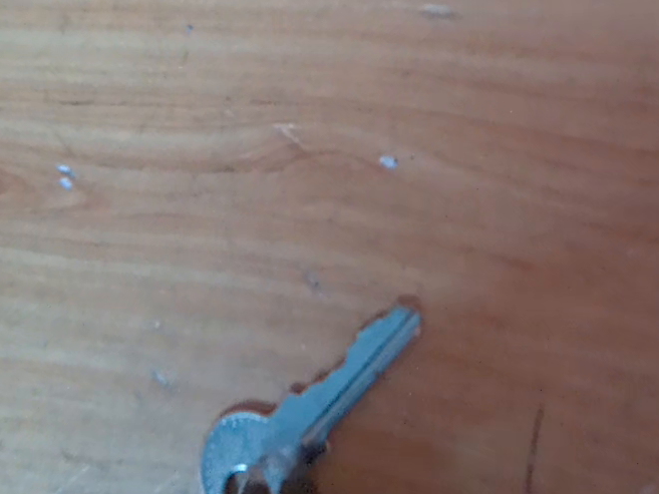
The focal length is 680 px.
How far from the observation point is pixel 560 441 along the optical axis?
0.10 meters

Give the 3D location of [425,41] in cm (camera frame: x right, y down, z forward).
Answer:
(1.5, -3.1, 10.5)

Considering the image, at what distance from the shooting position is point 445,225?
106 mm

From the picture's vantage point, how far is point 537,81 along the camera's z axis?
4.01 inches

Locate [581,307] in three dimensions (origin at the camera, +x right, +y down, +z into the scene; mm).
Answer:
(36, 7, 102)

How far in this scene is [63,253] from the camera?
12.0 centimetres

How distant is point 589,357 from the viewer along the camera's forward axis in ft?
0.34

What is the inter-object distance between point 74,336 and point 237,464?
0.04m

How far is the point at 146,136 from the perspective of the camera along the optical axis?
0.12m

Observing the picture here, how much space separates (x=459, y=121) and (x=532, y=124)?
0.034 feet

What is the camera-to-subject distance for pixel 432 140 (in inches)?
4.15

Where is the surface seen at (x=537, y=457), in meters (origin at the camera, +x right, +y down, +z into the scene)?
(0.029, 0.027, 0.104)

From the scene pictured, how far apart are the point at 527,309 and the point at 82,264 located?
0.244 ft

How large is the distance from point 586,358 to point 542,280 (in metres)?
0.01

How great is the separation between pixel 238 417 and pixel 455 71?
0.203 ft

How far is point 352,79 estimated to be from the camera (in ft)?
0.35

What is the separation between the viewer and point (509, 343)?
10.4 centimetres
